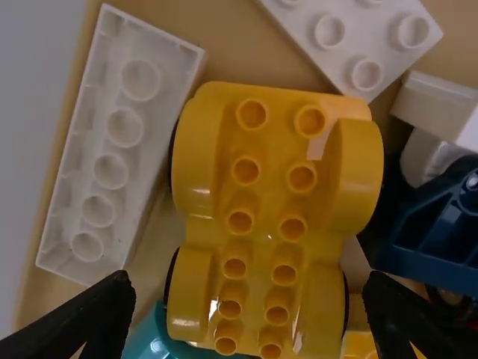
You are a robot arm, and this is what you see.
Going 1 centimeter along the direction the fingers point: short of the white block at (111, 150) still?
Yes
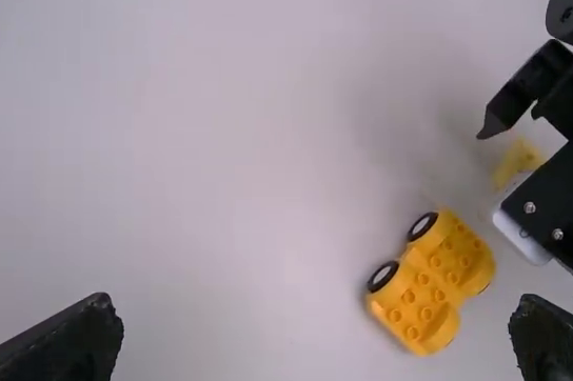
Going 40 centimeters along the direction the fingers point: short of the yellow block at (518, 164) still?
No
